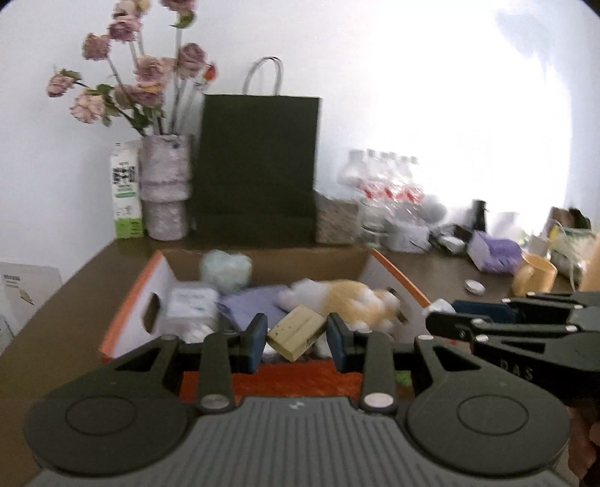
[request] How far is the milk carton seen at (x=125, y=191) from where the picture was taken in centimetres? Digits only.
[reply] 56.0
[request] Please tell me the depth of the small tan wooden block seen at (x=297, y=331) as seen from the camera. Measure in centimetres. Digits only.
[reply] 14.7
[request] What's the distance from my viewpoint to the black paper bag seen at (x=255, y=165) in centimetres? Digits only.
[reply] 56.1
